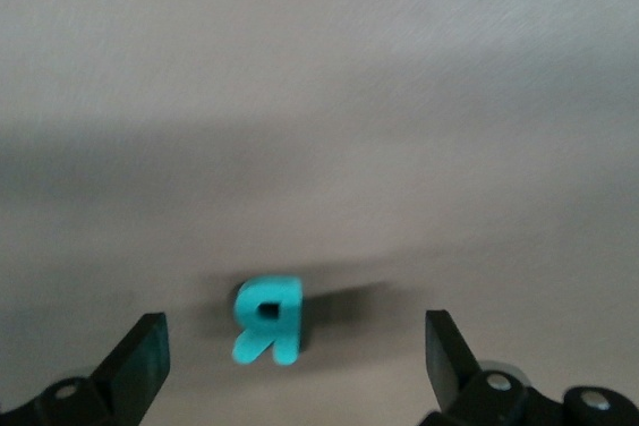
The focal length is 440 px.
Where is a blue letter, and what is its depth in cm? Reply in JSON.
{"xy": [267, 308], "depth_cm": 17.3}
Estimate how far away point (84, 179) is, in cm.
16.7
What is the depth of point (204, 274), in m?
0.174
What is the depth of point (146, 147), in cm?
16.6
